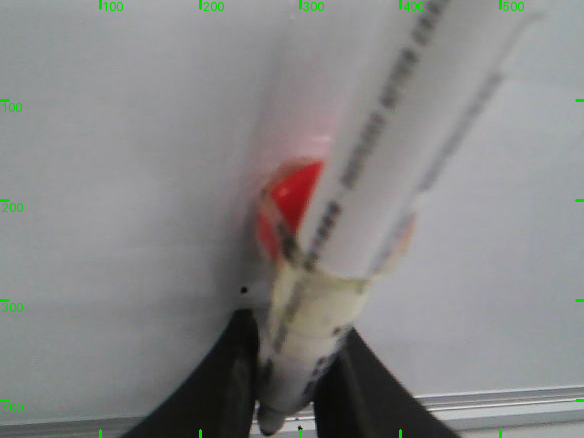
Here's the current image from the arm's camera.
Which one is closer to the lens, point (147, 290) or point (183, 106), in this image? point (183, 106)
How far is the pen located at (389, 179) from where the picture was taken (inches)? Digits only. 2.3
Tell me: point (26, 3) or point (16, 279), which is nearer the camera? point (26, 3)
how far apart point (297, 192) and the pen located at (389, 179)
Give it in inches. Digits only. 1.1
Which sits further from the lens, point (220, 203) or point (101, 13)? point (220, 203)
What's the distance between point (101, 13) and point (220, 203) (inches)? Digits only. 1.6
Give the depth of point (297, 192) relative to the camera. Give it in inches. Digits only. 3.4
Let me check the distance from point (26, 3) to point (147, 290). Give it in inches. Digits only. 2.6
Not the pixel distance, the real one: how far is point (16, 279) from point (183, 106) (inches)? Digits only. 2.3
